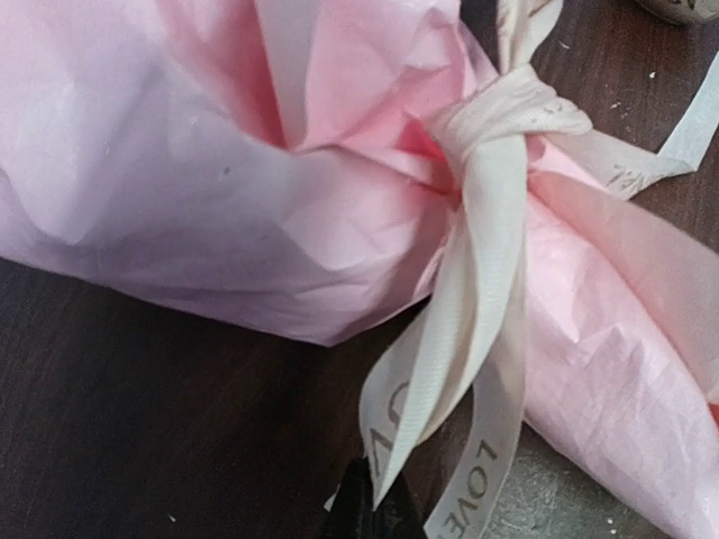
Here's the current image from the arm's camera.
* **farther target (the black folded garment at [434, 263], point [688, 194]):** Black folded garment not visible.
* **the cream ribbon at [495, 225] to point [229, 370] straight line:** 4.9 inches.
